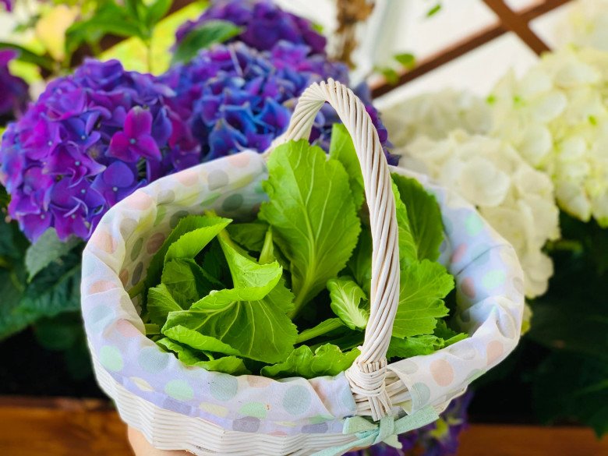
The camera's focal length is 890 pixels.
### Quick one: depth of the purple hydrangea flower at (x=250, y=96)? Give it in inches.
Roughly 27.3 inches from the viewpoint.

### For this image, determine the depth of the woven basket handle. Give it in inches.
The depth is 19.6 inches.

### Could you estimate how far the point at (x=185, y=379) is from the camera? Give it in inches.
Maybe 19.5 inches.

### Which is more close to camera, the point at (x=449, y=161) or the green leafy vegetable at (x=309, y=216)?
It looks like the green leafy vegetable at (x=309, y=216) is nearer.

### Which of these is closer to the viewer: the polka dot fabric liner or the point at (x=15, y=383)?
The polka dot fabric liner is closer.

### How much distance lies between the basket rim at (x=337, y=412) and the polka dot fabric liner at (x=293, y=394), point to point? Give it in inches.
My estimate is 1.1 inches.

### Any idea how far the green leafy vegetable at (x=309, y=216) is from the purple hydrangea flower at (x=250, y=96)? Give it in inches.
Close to 5.3 inches.

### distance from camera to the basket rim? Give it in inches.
The basket rim sits about 19.9 inches away.

